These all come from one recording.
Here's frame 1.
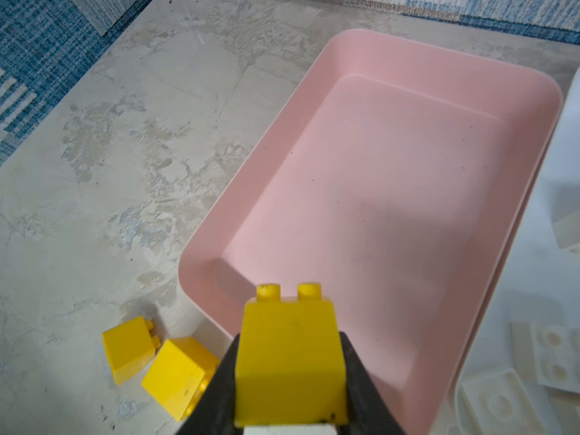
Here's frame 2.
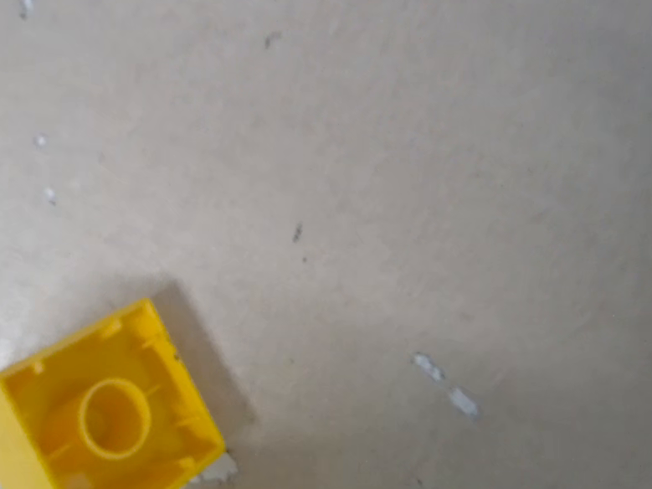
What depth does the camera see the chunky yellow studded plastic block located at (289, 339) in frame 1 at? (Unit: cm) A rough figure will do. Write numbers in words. eight centimetres
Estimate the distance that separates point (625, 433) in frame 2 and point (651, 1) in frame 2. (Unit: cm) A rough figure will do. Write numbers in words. seven centimetres
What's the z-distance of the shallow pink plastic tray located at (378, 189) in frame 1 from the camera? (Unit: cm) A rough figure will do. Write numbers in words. twenty-two centimetres
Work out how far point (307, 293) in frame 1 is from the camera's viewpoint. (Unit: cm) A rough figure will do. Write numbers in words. nine centimetres
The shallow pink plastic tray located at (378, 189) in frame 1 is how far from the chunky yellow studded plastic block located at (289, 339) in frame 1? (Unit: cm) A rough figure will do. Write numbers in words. seventeen centimetres
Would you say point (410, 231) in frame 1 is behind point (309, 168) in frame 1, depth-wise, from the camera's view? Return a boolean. false
